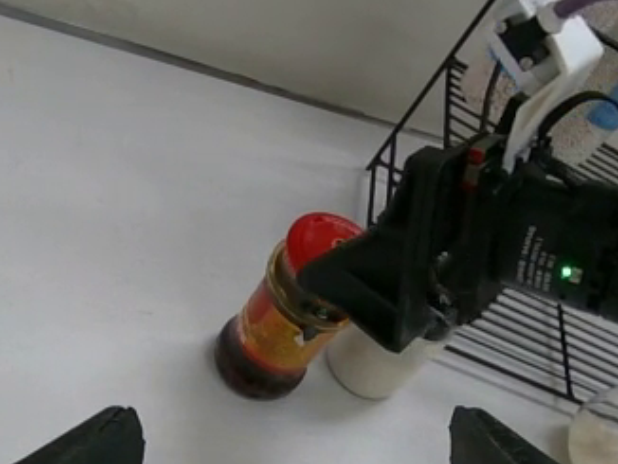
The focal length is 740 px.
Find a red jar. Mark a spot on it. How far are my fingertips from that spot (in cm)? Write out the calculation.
Where the fingertips would meet: pixel (294, 421), depth ≈ 14.9 cm
Red jar: pixel (277, 313), depth ≈ 43.9 cm
Ahead = object depth − fingertip depth = 43.9 − 14.9 = 29.0 cm
Right of the fingertips ≈ -2.1 cm
Down from the fingertips ≈ -3.2 cm
Straight-line distance = √(ahead² + right² + down²) = √(29.0² + (-2.1)² + (-3.2)²) = 29.3 cm
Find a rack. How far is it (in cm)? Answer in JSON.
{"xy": [565, 347], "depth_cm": 70.0}
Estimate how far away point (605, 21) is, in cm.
50.7
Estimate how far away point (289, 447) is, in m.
0.507
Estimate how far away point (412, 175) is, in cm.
31.7
